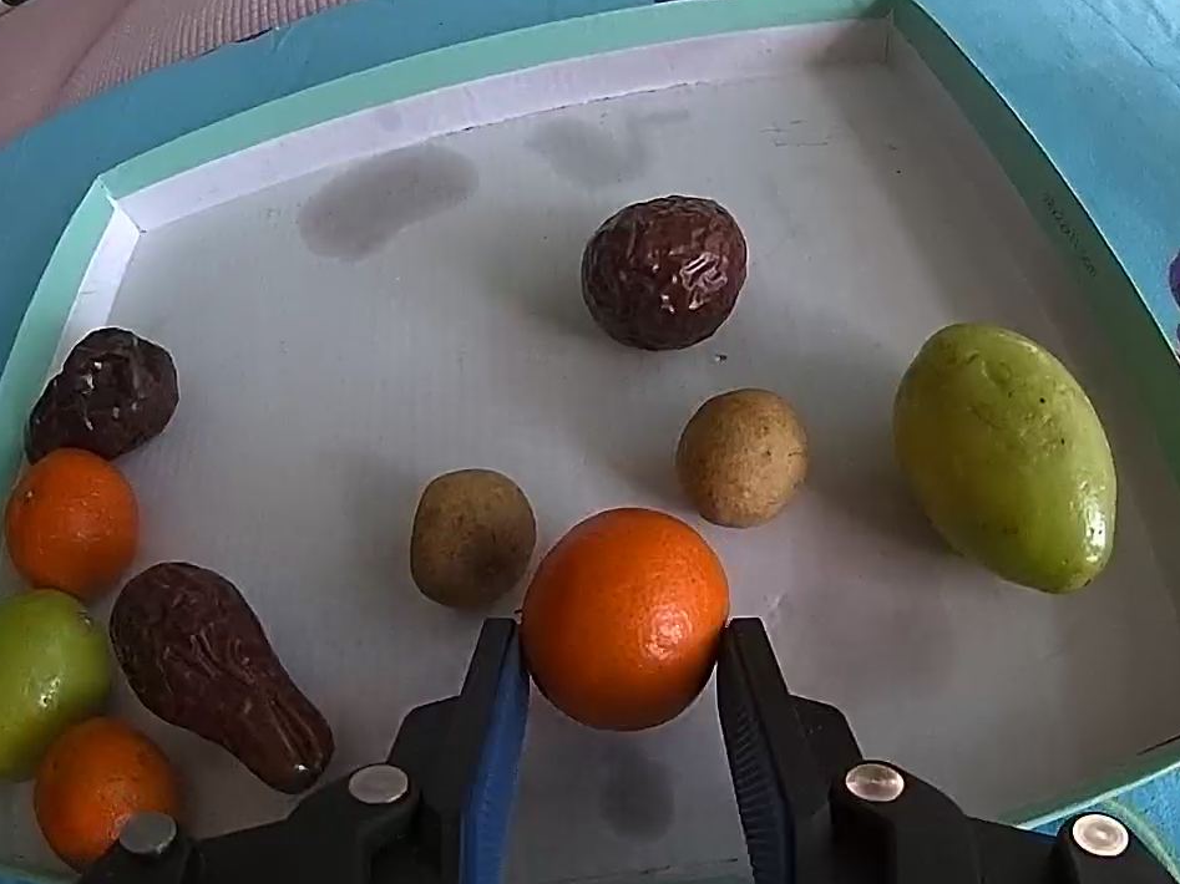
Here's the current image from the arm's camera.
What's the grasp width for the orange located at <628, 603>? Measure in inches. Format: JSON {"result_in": 1.2}
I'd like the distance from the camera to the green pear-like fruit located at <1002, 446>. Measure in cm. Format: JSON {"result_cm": 11.6}
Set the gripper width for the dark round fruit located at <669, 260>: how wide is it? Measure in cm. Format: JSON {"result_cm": 3.5}
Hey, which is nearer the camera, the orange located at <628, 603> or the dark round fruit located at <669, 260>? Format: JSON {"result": "orange"}
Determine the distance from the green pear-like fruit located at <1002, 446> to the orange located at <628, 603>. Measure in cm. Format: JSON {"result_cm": 6.7}
